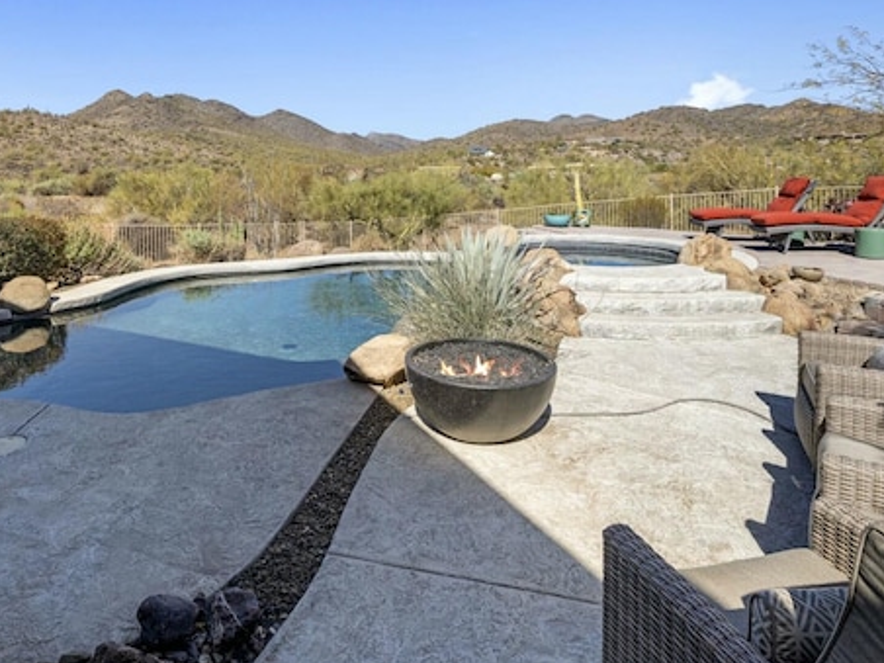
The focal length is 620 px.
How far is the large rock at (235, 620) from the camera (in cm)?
205.9
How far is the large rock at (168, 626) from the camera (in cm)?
197.0
